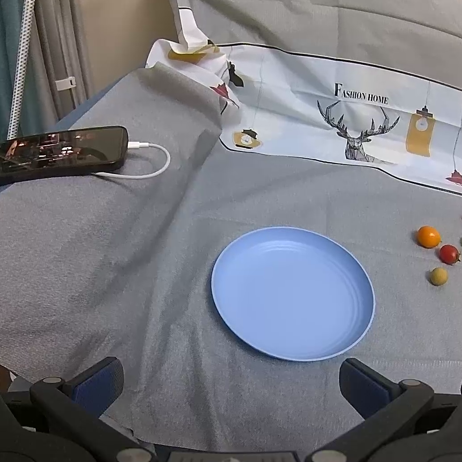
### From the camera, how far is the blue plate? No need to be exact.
39 cm.

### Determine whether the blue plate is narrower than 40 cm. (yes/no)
Yes.

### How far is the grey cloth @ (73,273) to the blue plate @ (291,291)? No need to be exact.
25 cm.

